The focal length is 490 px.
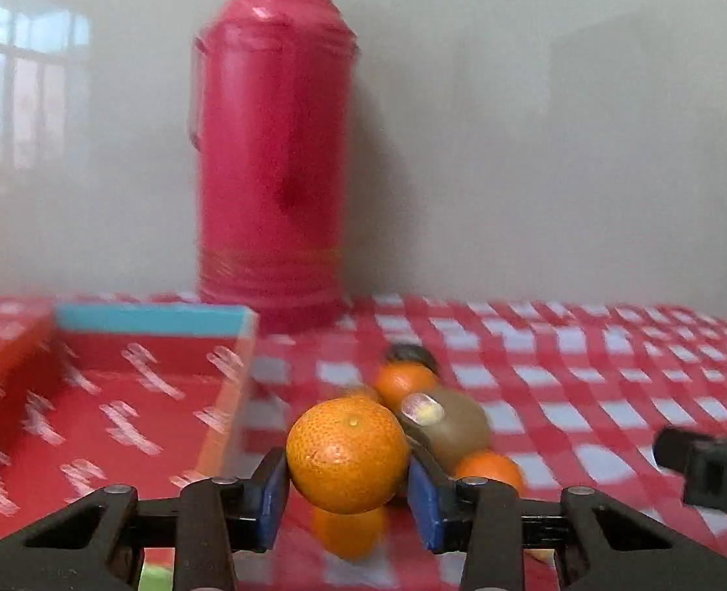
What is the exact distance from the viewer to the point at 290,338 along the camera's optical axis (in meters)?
0.43

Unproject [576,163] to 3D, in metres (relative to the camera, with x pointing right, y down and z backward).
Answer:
(0.274, -0.175, -0.574)

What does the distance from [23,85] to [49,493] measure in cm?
54.5

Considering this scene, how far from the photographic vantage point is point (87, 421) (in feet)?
0.92

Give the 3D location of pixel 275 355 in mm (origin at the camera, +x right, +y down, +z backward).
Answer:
(-73, 50, -400)

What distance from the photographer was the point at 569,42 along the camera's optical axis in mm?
527

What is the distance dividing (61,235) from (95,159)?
0.11 m

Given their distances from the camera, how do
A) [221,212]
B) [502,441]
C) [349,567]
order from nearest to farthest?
[349,567], [502,441], [221,212]

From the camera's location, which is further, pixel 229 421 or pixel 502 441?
pixel 502 441

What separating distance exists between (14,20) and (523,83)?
0.67 meters

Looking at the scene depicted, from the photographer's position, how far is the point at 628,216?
59.9 centimetres

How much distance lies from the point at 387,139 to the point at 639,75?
37.2cm

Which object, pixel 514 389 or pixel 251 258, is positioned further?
pixel 251 258

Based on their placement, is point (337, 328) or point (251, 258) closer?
point (251, 258)

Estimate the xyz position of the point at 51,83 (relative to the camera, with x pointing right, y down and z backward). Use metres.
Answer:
(-0.391, -0.282, -0.485)

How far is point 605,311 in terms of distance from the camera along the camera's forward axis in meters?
0.58

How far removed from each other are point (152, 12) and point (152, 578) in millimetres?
593

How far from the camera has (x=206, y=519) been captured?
0.260 feet

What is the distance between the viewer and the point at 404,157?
0.56m

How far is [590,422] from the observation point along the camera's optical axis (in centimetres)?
32.8

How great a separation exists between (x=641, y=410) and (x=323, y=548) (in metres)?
0.29

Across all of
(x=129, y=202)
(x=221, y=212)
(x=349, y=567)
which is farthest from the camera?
(x=129, y=202)

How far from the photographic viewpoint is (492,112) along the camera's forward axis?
0.55 meters
